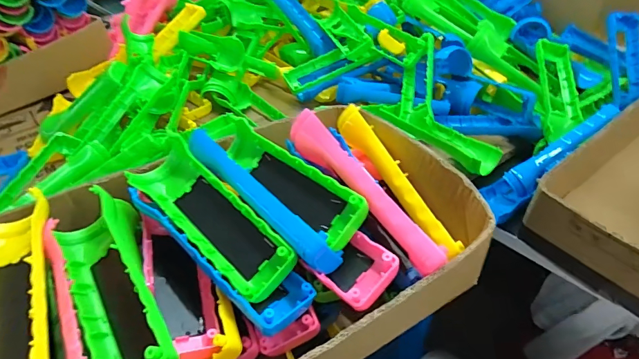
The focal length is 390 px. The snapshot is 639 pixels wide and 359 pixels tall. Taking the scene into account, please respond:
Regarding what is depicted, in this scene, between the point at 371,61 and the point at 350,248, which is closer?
the point at 350,248

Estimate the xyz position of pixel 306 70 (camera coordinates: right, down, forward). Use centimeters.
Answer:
(-2.0, -16.4, 58.3)

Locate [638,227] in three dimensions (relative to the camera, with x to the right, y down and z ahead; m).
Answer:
(0.335, 0.050, 0.408)

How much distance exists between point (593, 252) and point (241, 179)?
1.012ft

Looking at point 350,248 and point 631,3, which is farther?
point 631,3

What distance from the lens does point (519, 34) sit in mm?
638

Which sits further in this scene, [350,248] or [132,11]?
[132,11]

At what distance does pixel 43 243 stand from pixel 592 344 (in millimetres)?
721

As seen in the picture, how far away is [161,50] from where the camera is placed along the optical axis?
0.592 metres

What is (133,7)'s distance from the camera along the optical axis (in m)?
0.668

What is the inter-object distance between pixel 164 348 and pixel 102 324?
6.5 cm

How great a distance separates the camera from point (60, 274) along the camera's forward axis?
0.243 m

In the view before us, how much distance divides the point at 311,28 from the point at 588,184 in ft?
1.463

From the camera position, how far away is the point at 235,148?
1.134 ft

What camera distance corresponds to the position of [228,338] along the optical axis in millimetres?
227

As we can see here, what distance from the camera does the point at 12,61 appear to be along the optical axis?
621 millimetres

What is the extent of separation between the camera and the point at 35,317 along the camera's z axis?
0.214m

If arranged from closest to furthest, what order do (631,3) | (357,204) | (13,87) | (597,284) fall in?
(357,204) < (597,284) < (631,3) < (13,87)

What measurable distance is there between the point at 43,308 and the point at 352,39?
20.48 inches

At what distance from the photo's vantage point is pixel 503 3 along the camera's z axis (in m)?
0.625

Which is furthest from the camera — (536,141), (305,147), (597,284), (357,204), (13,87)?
(13,87)

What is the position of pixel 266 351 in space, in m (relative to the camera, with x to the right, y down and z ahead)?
(-0.035, 0.112, 0.254)

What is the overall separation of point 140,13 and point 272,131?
47.1cm
